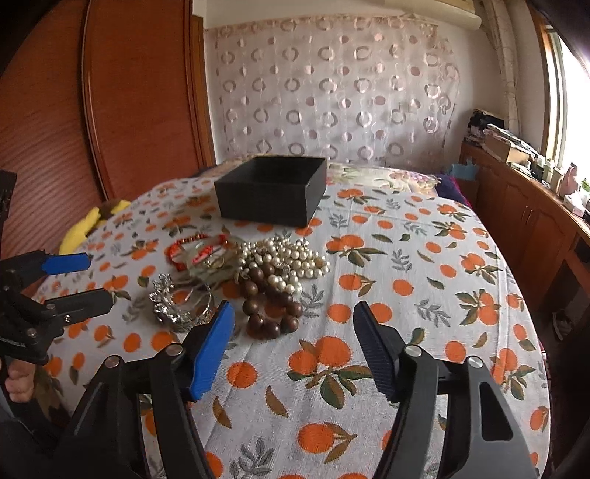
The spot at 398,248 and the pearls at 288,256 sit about 0.126 metres from each other.
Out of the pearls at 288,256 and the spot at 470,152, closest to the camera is the pearls at 288,256.
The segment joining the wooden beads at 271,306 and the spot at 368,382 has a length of 0.099 metres.
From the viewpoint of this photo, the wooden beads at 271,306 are 0.186 metres away.
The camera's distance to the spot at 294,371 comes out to 0.139 metres.
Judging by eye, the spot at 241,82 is 1.698 metres from the camera.
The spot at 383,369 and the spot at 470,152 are 2.142 metres apart.
